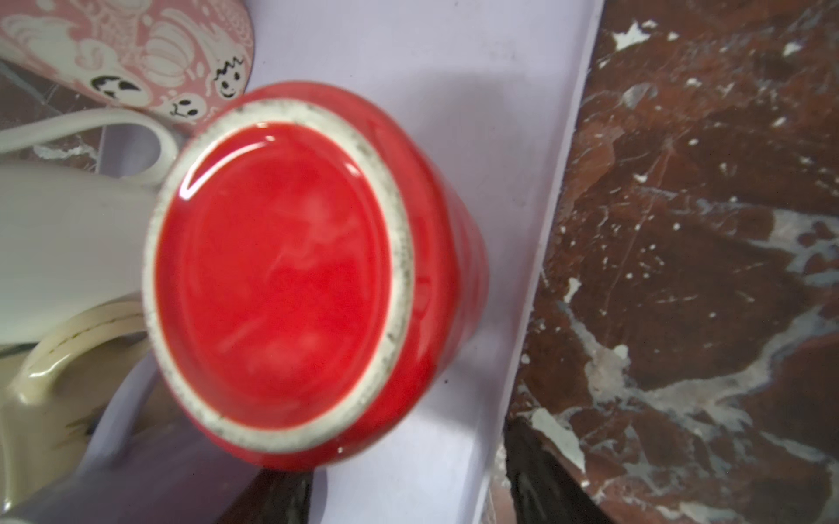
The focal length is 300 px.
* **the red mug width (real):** 7.6 cm.
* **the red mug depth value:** 6.5 cm.
